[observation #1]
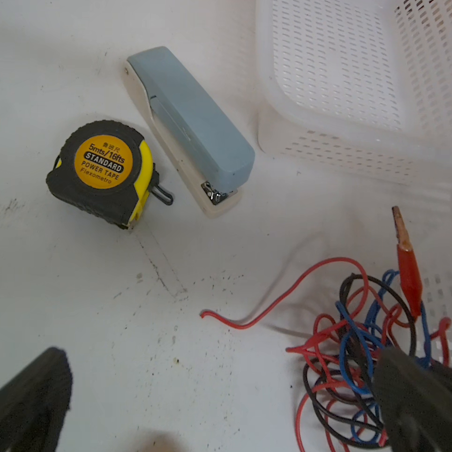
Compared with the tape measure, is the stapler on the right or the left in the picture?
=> right
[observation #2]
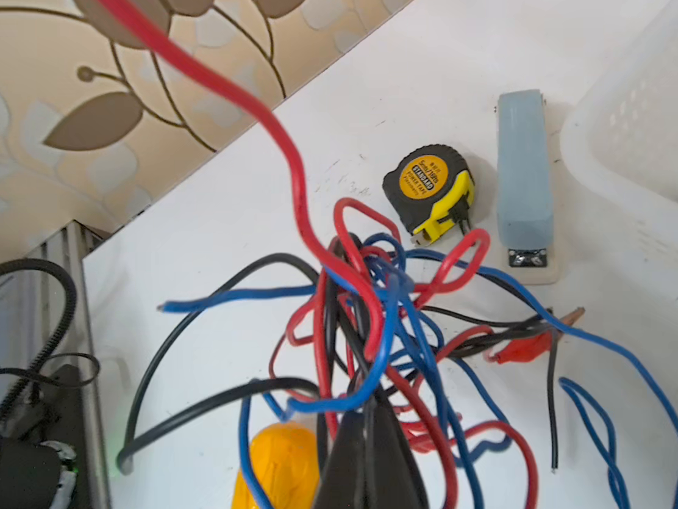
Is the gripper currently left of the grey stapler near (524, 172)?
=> yes
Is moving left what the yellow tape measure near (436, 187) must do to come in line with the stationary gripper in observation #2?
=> yes
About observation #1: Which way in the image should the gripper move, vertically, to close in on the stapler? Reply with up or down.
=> up
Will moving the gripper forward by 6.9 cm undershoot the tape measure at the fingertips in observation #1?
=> yes
